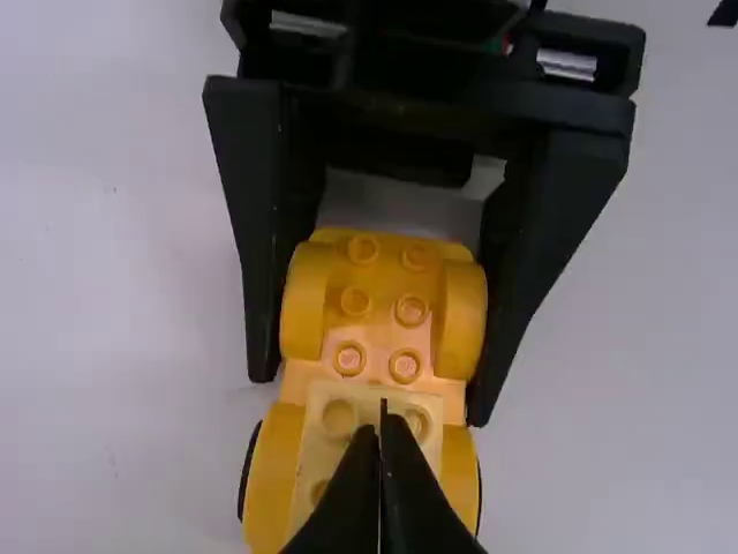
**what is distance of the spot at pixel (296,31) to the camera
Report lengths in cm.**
About 10.5 centimetres

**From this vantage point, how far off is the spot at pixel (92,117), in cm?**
About 16.4 centimetres

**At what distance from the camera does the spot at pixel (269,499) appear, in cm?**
About 10.5 centimetres

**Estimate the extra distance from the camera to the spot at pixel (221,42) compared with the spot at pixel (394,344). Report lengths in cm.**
About 6.0 centimetres

